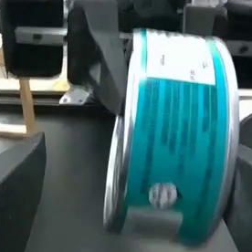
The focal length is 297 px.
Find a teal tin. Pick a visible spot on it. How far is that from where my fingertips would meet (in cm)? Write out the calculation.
Where the fingertips would meet: pixel (126, 145), depth ≈ 11.0 cm
Teal tin: pixel (174, 142), depth ≈ 8.1 cm
Ahead = object depth - fingertip depth = 8.1 - 11.0 = -2.9 cm
Right of the fingertips ≈ 1.1 cm
Down from the fingertips ≈ -0.6 cm
Straight-line distance = √(ahead² + right² + down²) = √((-2.9)² + 1.1² + (-0.6)²) = 3.2 cm
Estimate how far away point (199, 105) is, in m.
0.08
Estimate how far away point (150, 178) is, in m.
0.08
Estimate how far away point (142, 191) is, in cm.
8.3
